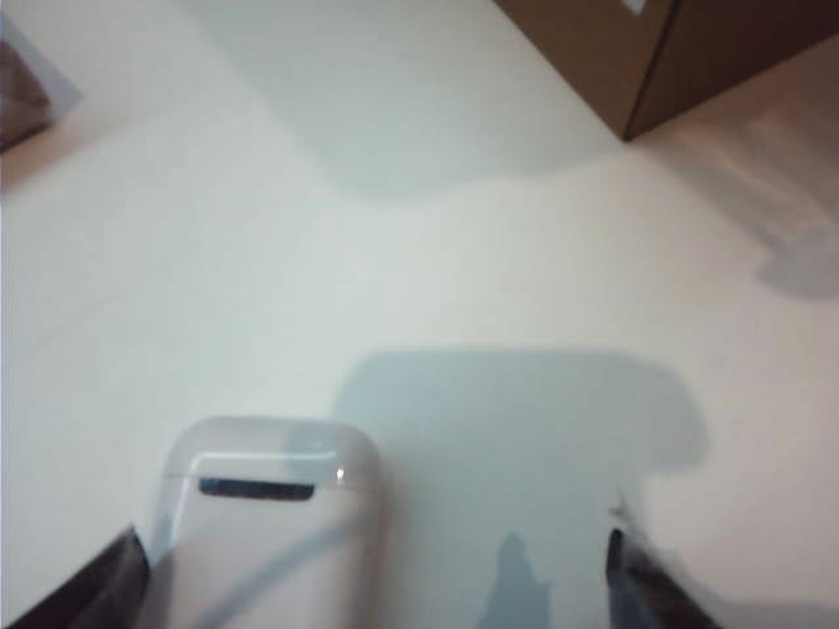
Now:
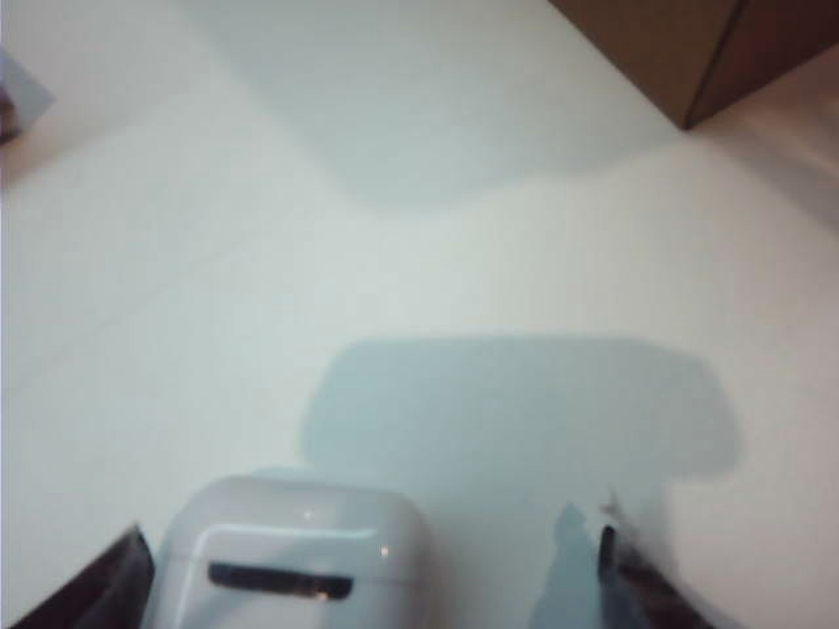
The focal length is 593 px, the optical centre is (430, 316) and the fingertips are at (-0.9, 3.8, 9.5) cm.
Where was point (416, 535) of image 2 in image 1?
[368, 456]
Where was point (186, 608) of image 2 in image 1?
[183, 512]
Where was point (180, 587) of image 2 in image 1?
[177, 498]
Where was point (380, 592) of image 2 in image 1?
[337, 495]
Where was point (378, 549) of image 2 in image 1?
[336, 466]
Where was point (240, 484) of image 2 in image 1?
[225, 422]
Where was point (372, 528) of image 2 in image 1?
[332, 451]
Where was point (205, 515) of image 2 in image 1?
[196, 446]
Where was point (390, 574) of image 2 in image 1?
[344, 485]
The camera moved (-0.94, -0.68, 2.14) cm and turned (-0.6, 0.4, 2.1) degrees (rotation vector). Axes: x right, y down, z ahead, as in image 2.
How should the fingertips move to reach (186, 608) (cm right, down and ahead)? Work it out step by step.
Match in image 1: (183, 512)
Lens distortion: small
Without the rotation = (183, 512) rotated by (0.6, -0.4, -2.1) degrees = (186, 515)
Disparity in y = 515 − 608 = -93 px
Pixels from centre = 515 − 316 = 199 px
Depth = (focal length × move down − pixels from centre × move ahead) / disparity = (593 × (-0.68) − 199 × 2.14) / (-93) = (-403.24 − 425.86) / (-93) = -829.1 / (-93) = 8.9 cm
Right of the camera = (x − centre x) × depth / focal length = (186 − 430) × 8.9 / 593 = -3.7 cm
Down from the camera = (y − centre y) × depth / focal length = (608 − 316) × 8.9 / 593 = 4.4 cm
Offset = (right, down, depth) − fingertips = (-3.7, 4.4, 8.9) − (-0.9, 3.8, 9.5) = (-2.8, 0.6, -0.6) cm
Between the fingers? maybe
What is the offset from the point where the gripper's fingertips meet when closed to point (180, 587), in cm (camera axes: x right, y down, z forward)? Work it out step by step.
Match in image 1: (177, 498)
Lens distortion: small
Without the rotation = (177, 498) rotated by (0.6, -0.4, -2.1) degrees = (180, 501)
Disparity in y = 501 − 587 = -86 px
Pixels from centre = 501 − 316 = 185 px
Depth = (focal length × move down − pixels from centre × move ahead) / disparity = (593 × (-0.68) − 185 × 2.14) / (-86) = (-403.24 − 395.9) / (-86) = -799.14 / (-86) = 9.3 cm
Right of the camera = (x − centre x) × depth / focal length = (180 − 430) × 9.3 / 593 = -3.9 cm
Down from the camera = (y − centre y) × depth / focal length = (587 − 316) × 9.3 / 593 = 4.3 cm
Offset = (right, down, depth) − fingertips = (-3.9, 4.3, 9.3) − (-0.9, 3.8, 9.5) = (-3.0, 0.5, -0.2) cm
Between the fingers? maybe
